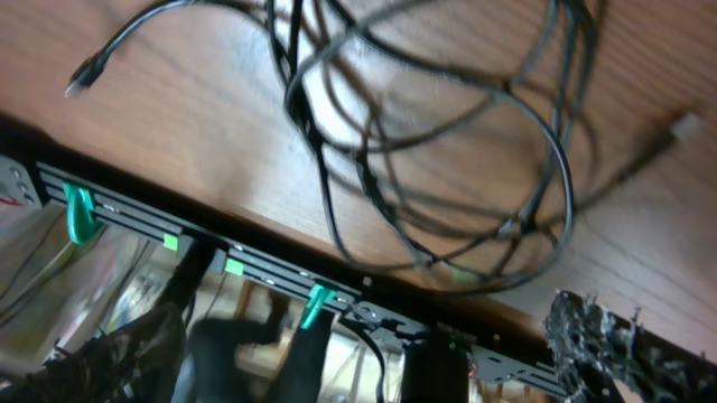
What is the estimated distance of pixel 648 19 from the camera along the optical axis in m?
0.156

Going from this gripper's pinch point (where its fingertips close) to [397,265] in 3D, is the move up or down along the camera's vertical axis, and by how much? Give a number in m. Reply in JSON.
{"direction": "down", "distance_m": 0.026}

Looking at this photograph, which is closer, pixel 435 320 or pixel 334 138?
pixel 334 138

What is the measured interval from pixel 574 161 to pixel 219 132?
0.234 metres

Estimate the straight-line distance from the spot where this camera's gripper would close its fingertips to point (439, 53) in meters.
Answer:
0.149

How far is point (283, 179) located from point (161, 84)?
0.104 meters

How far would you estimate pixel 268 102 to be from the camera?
0.231m

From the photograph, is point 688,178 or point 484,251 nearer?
point 688,178

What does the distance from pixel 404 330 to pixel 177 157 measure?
0.857 feet

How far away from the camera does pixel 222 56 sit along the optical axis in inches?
8.38

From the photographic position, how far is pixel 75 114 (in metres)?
0.278

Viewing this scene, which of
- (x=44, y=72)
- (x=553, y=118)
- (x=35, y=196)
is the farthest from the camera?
(x=35, y=196)

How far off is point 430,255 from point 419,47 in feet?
0.597

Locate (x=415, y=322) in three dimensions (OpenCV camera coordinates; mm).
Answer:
(57, 117, 345)

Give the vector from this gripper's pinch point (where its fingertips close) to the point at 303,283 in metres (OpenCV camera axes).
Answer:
(-0.050, 0.046, 0.256)

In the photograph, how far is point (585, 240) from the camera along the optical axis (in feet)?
0.859

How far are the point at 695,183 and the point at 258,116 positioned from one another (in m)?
0.268

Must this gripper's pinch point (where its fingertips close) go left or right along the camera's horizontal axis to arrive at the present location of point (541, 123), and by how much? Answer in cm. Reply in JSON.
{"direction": "right", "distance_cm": 10.3}

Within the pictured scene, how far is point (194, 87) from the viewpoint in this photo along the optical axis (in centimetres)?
23.5

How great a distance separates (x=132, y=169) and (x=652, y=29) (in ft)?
1.189

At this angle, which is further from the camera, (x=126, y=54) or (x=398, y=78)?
(x=126, y=54)

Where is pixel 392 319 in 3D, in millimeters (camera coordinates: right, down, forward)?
(36, 115, 350)

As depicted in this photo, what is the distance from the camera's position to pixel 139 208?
321 millimetres

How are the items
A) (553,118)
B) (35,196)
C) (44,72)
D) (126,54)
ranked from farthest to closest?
(35,196) > (44,72) > (126,54) > (553,118)

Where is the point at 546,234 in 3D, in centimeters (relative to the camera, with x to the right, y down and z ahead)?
(14.0, 2.5, 26.5)

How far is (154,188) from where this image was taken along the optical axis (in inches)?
12.84

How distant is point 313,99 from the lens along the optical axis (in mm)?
222
